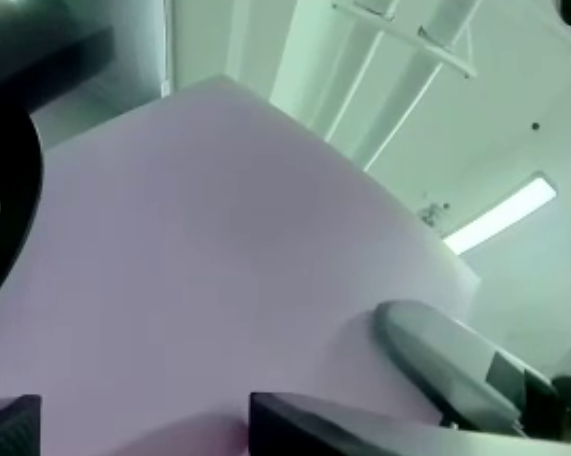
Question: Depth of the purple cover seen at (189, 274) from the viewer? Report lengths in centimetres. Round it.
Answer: About 11 cm

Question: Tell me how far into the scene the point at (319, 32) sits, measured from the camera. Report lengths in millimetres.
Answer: About 1013 mm

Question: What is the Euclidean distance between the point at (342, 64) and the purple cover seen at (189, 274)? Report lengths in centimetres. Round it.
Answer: About 107 cm

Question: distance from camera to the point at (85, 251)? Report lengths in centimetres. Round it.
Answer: About 10 cm

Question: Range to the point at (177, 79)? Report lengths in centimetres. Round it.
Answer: About 103 cm

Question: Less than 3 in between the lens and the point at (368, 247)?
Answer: Nope

